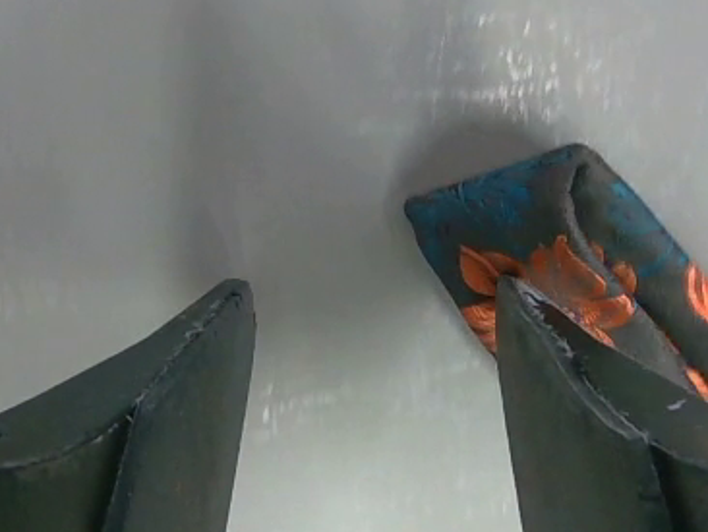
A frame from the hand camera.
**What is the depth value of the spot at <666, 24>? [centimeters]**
15.4 centimeters.

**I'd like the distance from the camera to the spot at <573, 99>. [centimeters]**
15.6 centimeters.

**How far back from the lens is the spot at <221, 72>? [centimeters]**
14.0 centimeters.

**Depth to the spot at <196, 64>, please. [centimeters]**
13.9 centimeters.

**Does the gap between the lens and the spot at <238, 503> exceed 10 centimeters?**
Yes.

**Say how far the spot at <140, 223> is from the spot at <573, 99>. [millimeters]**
92 millimeters.

